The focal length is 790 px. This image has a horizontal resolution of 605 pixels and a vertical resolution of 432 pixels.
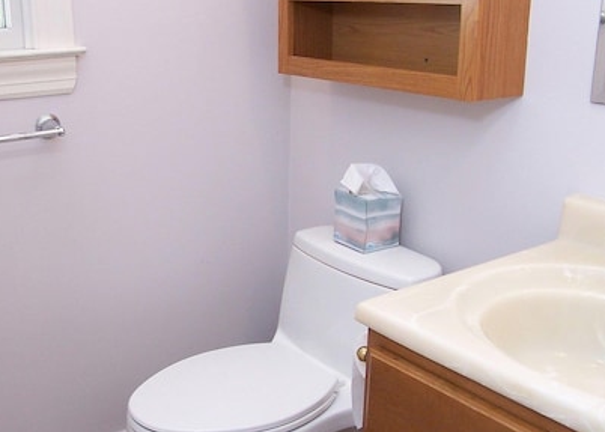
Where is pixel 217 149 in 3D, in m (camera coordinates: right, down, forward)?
(-0.22, -0.17, 2.05)

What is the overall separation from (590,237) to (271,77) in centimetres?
99

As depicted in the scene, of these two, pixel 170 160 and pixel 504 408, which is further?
pixel 170 160

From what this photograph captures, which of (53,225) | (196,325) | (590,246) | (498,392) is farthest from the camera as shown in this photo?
(196,325)

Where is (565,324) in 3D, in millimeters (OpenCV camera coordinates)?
(435, 180, 1318)

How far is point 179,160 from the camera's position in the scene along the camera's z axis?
199 centimetres

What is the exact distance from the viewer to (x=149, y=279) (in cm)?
202

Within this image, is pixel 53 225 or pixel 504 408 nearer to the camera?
pixel 504 408

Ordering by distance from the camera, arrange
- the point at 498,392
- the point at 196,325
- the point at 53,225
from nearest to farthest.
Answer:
the point at 498,392 → the point at 53,225 → the point at 196,325

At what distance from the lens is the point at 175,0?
1.88 metres

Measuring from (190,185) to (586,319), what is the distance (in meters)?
1.07

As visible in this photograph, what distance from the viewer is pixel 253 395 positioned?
1661 millimetres

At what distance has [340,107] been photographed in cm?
199

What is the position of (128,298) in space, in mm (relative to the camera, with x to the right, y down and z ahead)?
(-443, 211, 1994)

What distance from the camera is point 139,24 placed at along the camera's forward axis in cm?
184

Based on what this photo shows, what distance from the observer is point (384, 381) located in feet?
3.90

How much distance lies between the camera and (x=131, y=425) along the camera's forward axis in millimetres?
1601

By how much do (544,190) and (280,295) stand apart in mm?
965

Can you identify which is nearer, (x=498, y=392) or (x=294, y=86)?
(x=498, y=392)

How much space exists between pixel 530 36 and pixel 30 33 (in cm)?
105

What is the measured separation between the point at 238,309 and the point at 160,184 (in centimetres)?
46

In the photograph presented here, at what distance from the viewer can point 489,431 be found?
1.03 metres

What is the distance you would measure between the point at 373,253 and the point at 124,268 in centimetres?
64
